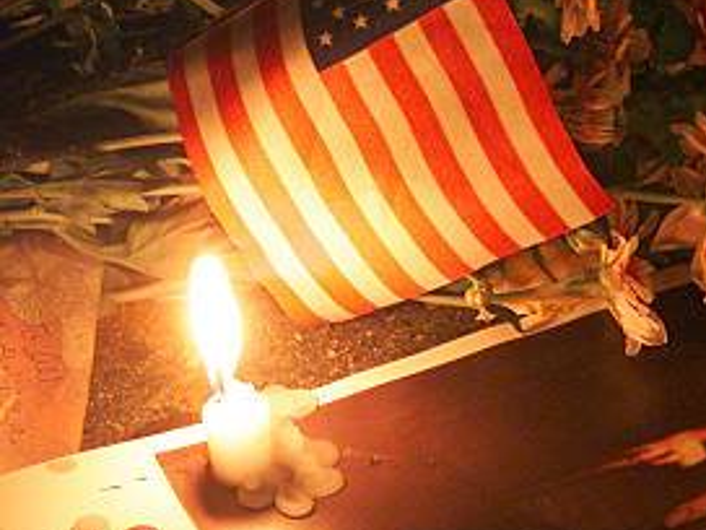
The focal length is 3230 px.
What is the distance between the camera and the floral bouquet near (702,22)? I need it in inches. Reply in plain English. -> The camera is separated from the floral bouquet near (702,22) by 38.4 in.
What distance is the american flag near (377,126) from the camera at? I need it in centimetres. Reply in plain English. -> The american flag near (377,126) sits 98.7 cm from the camera.
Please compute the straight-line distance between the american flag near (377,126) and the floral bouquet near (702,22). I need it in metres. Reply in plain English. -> The Euclidean distance from the american flag near (377,126) to the floral bouquet near (702,22) measures 0.104 m.
